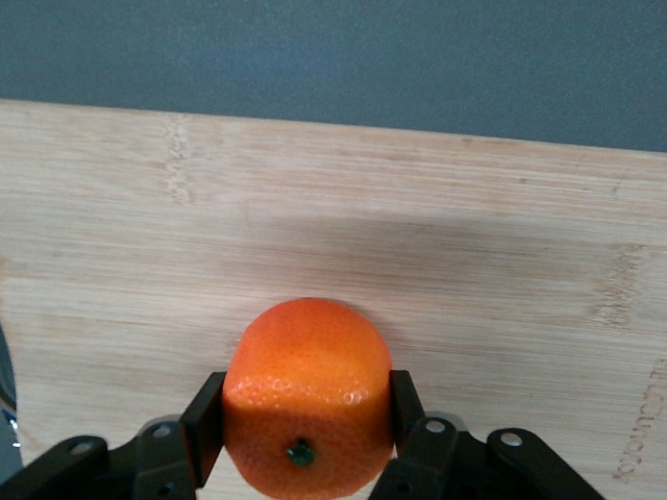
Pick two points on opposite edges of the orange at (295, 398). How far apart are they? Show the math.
Actual span ≈ 5.8 cm
Edge pixels: (222, 400), (389, 397)
Span in the image = √((389 − 222)² + (400 − 397)²) = 167 px
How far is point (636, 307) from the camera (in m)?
0.167
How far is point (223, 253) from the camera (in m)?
0.169
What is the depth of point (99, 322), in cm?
18.2
